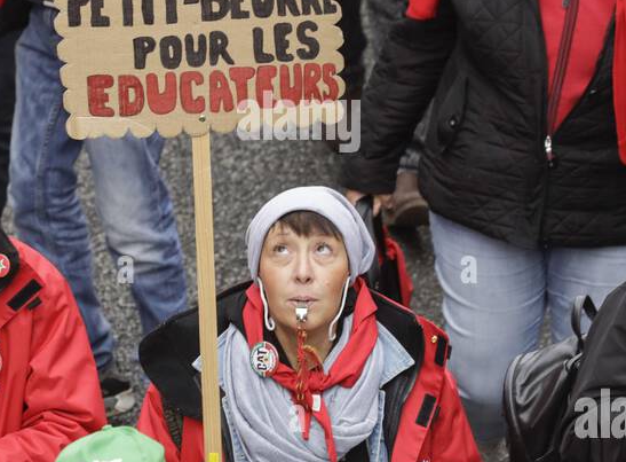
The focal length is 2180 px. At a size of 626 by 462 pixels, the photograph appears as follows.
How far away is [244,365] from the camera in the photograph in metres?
4.96

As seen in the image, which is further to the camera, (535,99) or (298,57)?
(535,99)

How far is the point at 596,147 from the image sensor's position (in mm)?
5900

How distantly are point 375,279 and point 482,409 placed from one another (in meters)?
0.74

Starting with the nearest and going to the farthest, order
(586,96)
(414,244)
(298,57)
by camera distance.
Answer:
(298,57), (586,96), (414,244)

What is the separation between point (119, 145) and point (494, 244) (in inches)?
50.1

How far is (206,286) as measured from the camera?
15.0 feet

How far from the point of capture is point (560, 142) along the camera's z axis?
5.90 meters

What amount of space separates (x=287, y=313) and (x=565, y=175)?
50.3 inches

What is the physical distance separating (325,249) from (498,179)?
1.09 m

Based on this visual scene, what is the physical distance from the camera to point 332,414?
4895mm

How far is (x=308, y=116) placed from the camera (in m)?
4.94

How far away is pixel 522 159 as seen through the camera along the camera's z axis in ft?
19.4

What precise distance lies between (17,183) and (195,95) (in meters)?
2.30

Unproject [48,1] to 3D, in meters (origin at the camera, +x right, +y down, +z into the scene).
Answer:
(-0.79, -0.68, 6.44)

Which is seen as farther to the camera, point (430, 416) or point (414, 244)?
point (414, 244)

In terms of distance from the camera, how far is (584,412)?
192 inches

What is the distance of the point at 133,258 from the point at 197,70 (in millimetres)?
2229

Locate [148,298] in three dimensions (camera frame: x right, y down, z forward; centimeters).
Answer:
(-52, 21, 683)

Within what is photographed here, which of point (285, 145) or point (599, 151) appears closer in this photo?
point (599, 151)

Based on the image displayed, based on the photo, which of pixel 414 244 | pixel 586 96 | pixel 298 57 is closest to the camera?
pixel 298 57

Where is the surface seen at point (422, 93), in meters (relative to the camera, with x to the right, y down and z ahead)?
(0.31, -0.38, 6.09)

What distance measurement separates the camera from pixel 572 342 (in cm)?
507
